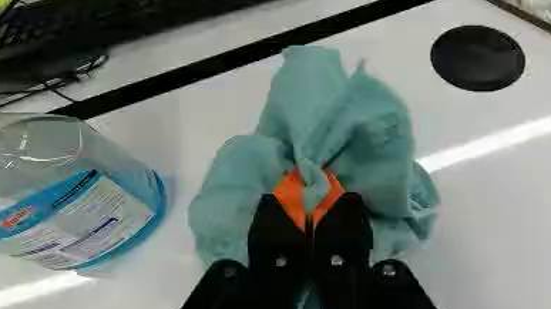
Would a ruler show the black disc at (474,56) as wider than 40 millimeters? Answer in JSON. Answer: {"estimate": true}
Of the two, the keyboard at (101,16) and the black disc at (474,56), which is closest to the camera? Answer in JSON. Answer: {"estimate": "black disc"}
